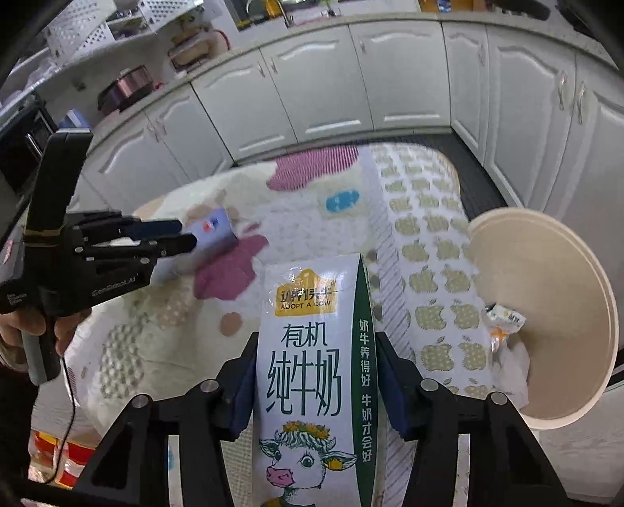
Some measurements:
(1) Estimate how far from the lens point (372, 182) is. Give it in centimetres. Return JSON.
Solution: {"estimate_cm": 23.3}
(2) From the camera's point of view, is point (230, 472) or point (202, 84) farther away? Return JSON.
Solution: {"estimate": "point (202, 84)"}
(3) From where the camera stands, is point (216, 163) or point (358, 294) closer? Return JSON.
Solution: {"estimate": "point (358, 294)"}
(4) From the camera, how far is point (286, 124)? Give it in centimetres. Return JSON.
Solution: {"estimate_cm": 130.0}
